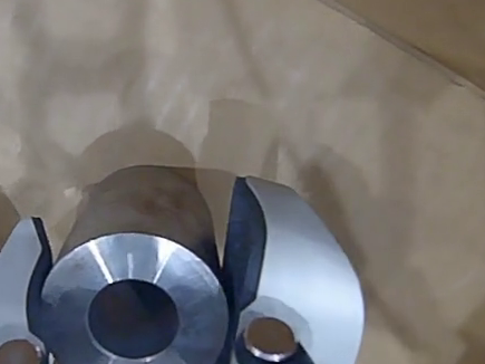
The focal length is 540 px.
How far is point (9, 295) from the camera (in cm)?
10.0
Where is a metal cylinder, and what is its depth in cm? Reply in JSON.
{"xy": [135, 313], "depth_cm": 10.5}
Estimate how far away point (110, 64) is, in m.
0.140
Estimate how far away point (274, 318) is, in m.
0.089
